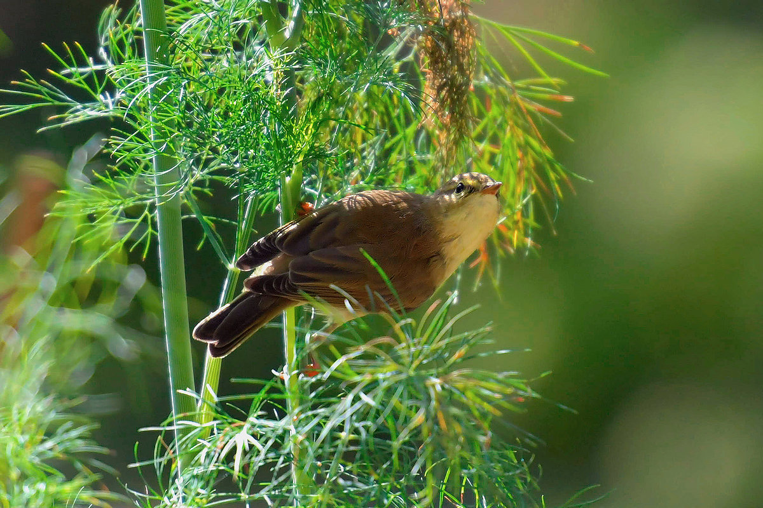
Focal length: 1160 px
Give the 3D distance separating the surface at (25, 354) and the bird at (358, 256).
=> 13.0 centimetres
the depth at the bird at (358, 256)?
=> 38.9 centimetres
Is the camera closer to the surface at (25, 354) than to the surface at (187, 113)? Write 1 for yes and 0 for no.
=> 0
